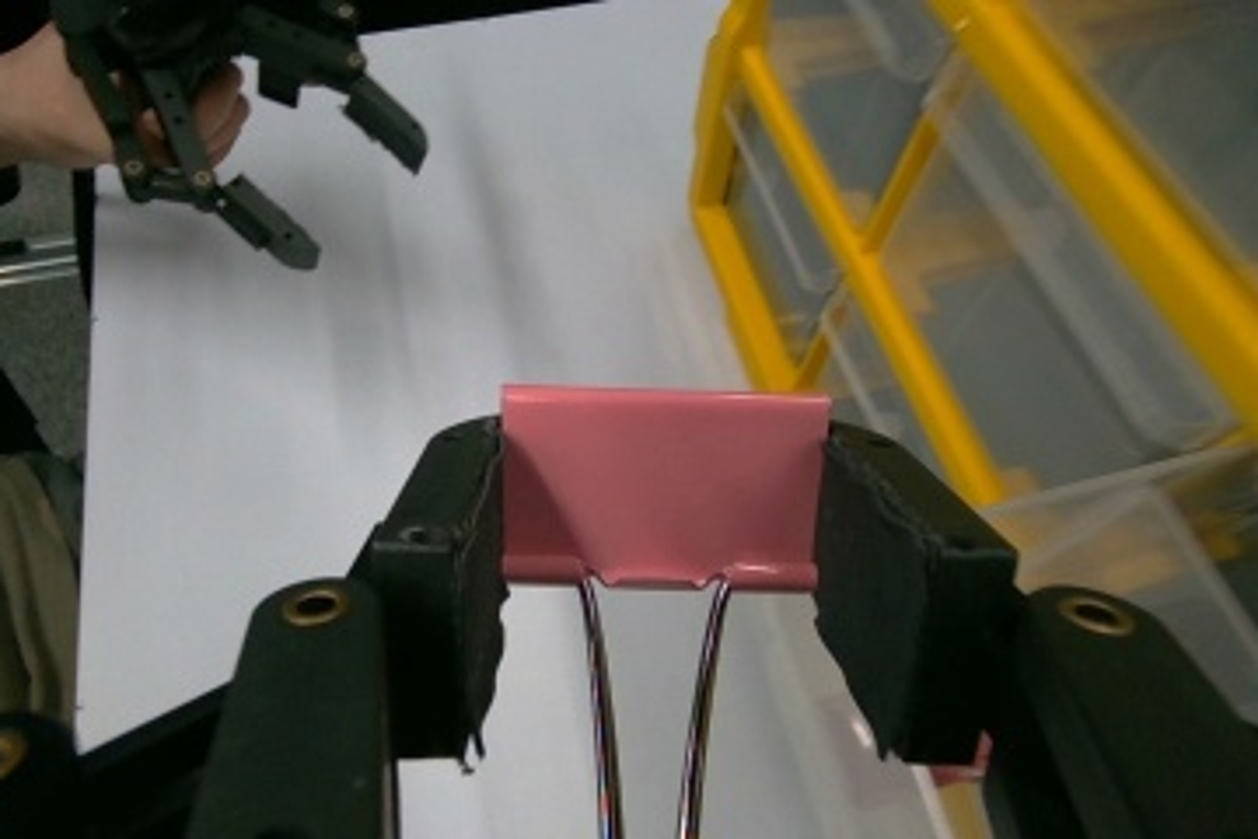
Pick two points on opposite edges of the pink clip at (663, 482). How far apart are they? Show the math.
Actual size ≈ 2.5 cm
Edges: (660, 586), (666, 394)
Size in pixels = √((666 - 660)² + (586 - 394)²) = 192 px
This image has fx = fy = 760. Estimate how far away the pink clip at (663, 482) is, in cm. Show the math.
Depth = focal length · actual size / size in pixels = 760 · 2.5 / 192 = 9.9 cm
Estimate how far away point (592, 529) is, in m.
0.098
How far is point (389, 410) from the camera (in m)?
0.378
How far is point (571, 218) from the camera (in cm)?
44.4
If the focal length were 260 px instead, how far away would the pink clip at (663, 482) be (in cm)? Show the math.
Depth = focal length · actual size / size in pixels = 260 · 2.5 / 192 = 3.4 cm
